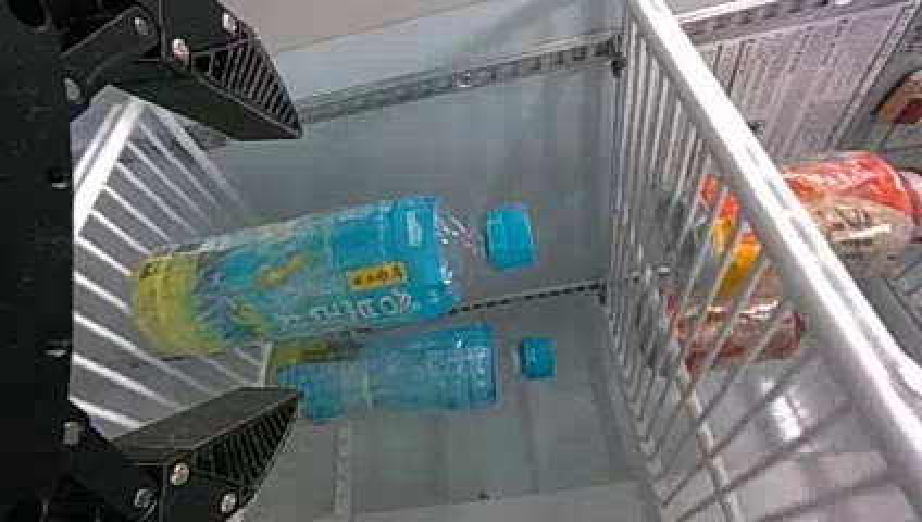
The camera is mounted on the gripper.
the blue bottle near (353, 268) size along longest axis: 206 mm.
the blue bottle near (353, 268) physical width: 60 mm.
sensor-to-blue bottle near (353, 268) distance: 228 mm.
